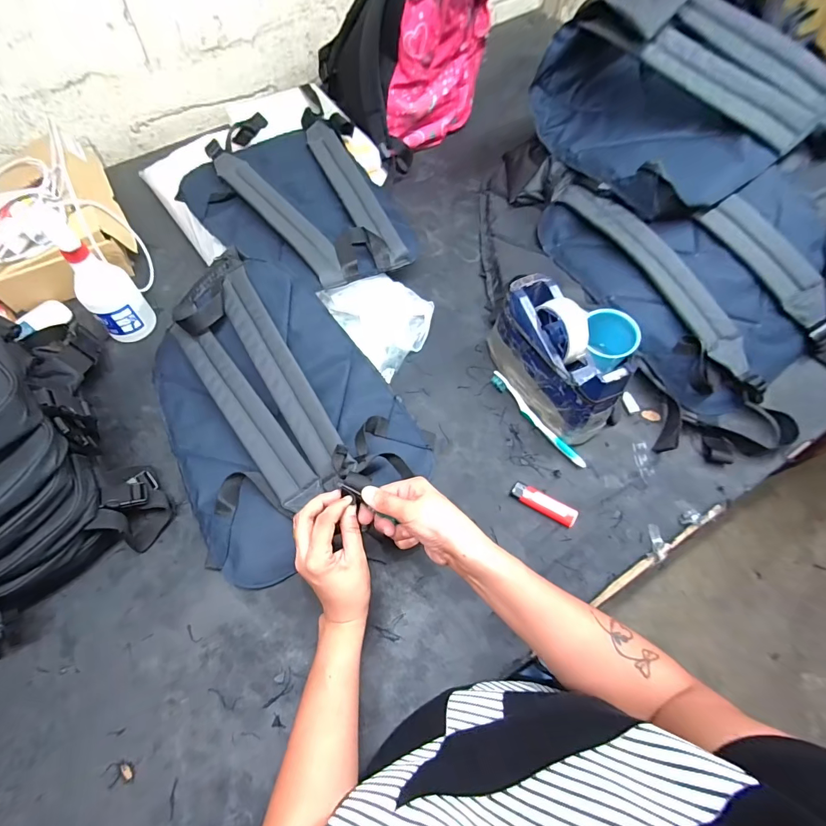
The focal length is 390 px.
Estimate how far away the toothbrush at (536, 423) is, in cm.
54.3
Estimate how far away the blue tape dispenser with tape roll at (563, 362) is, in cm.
51.4
